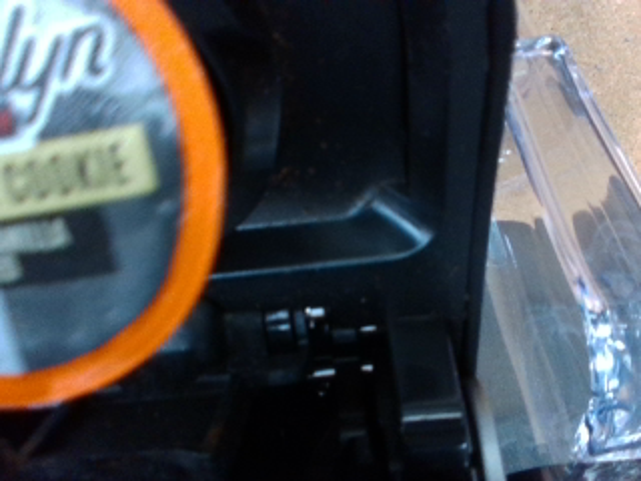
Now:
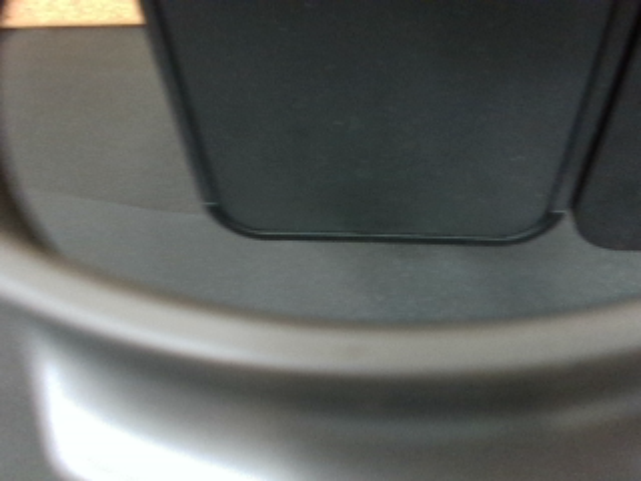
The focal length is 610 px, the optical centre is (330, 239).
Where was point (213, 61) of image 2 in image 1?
out of view
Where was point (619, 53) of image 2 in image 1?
out of view
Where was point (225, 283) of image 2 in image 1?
out of view
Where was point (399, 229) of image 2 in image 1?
out of view
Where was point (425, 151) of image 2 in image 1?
out of view
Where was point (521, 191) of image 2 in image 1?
out of view
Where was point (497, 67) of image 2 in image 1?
out of view
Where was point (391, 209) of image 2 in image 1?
out of view
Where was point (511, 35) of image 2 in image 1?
out of view
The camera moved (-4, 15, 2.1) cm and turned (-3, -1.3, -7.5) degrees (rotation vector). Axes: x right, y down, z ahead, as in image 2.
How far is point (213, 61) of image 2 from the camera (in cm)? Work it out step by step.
Same point in image 1: out of view, so can't triangulate
Estimated depth ≈ 16.5 cm
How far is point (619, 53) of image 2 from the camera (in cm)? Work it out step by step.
Same point in image 1: out of view, so can't triangulate
Estimated depth ≈ 15.4 cm
